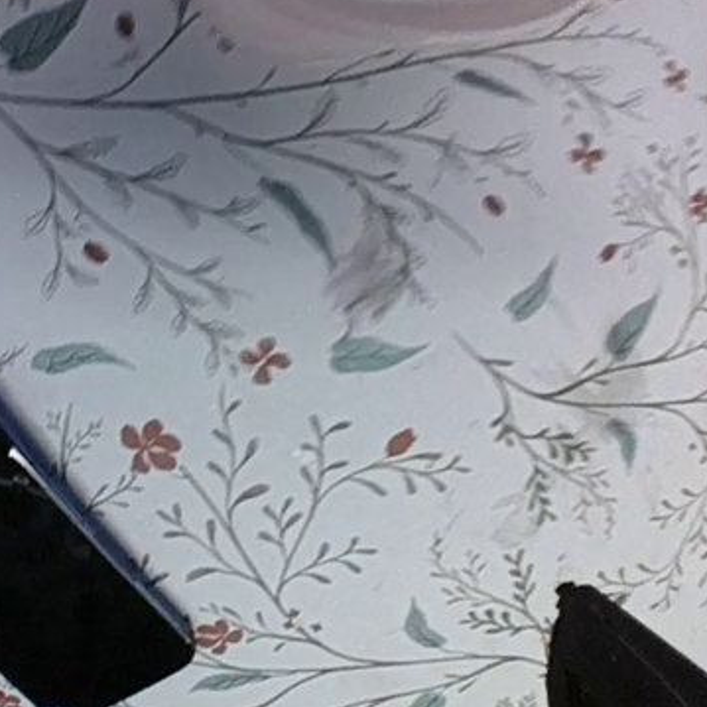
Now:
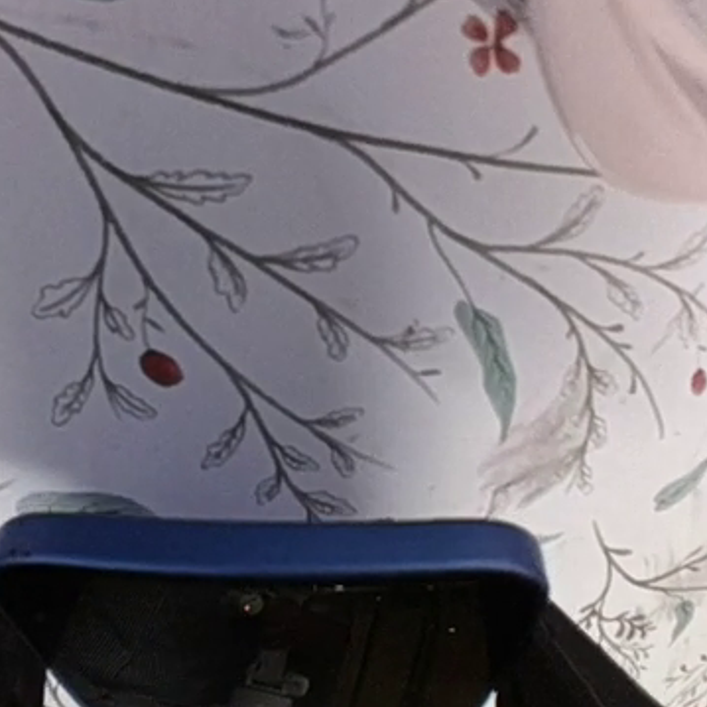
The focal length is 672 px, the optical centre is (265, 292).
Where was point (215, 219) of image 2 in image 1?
[108, 161]
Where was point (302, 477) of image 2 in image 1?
[199, 312]
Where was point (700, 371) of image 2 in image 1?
[490, 197]
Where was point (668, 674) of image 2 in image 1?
[651, 511]
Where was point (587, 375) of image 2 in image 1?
[381, 212]
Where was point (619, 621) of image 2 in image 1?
[543, 439]
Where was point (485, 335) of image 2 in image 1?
[289, 196]
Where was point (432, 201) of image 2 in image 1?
[222, 123]
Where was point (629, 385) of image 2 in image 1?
[424, 215]
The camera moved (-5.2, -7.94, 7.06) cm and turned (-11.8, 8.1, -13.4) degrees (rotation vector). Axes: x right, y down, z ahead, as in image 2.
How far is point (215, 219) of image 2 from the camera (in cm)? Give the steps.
Match in image 1: (108, 161)
Lens distortion: small
With the camera's turn undone = (108, 161) rotated by (11.8, -8.1, 13.4) degrees = (46, -49)
Parallax in y = -49 − 219 = -268 px
Pixels from centre = -49 − 292 = -341 px
Depth = (focal length × move down − pixels from centre × move ahead) ÷ parallax = (672 × (-7.94) − (-341) × 7.06) ÷ (-268) = (-5335.68 − (-2407.46)) ÷ (-268) = -2928.22 ÷ (-268) = 10.9 cm
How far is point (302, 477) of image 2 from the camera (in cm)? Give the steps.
Match in image 1: (199, 312)
Lens distortion: small
With the camera's turn undone = (199, 312) rotated by (11.8, -8.1, 13.4) degrees = (113, 144)
Parallax in y = 144 − 477 = -333 px
Pixels from centre = 144 − 292 = -148 px
Depth = (focal length × move down − pixels from centre × move ahead) ÷ parallax = (672 × (-7.94) − (-148) × 7.06) ÷ (-333) = (-5335.68 − (-1044.88)) ÷ (-333) = -4290.8 ÷ (-333) = 12.9 cm
